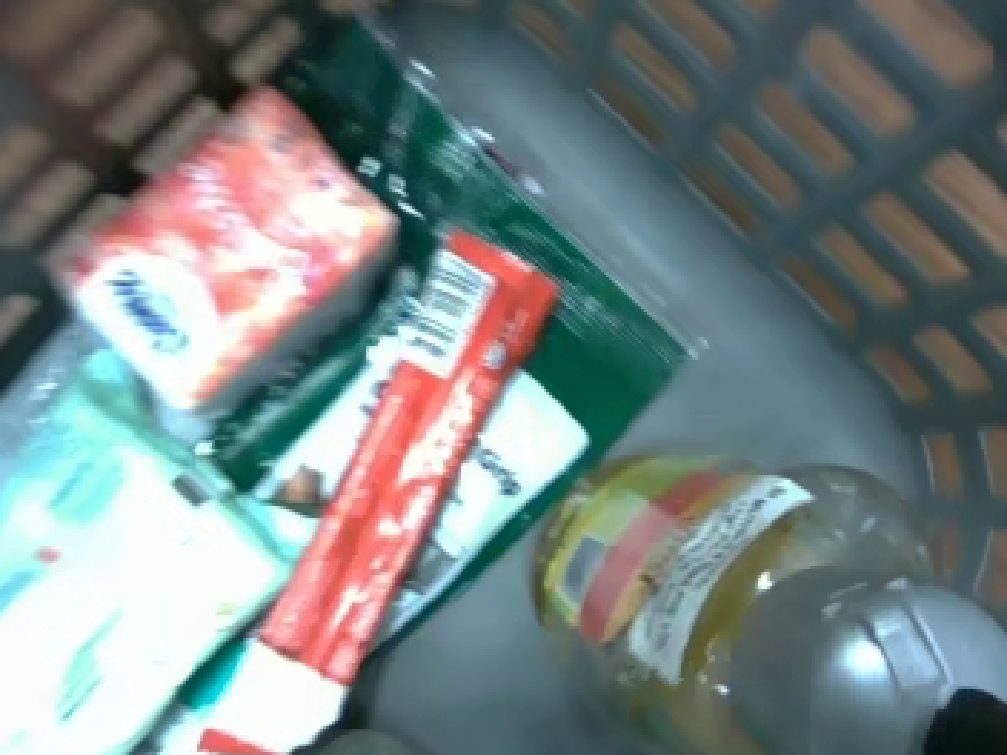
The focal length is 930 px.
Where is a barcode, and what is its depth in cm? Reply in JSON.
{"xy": [459, 290], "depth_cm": 24.9}
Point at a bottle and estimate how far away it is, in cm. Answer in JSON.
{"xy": [745, 682], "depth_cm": 13.5}
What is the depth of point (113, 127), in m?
0.217
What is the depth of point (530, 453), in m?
0.260
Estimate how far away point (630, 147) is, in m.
0.260
